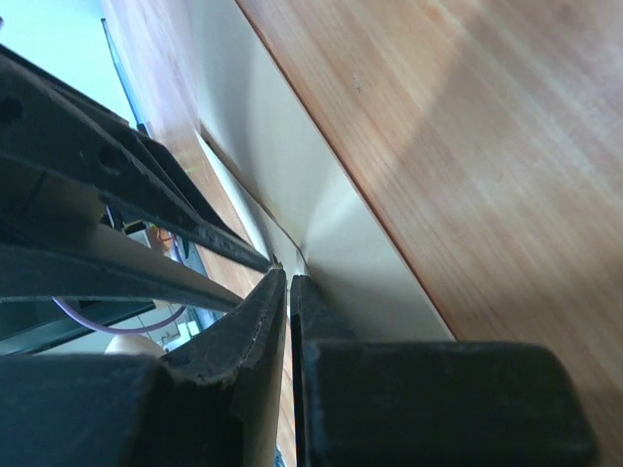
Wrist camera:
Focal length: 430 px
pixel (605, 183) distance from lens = 5cm
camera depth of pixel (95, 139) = 13cm
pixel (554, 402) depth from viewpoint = 3cm
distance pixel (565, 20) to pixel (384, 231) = 5cm
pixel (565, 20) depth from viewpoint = 5cm
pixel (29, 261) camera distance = 13cm
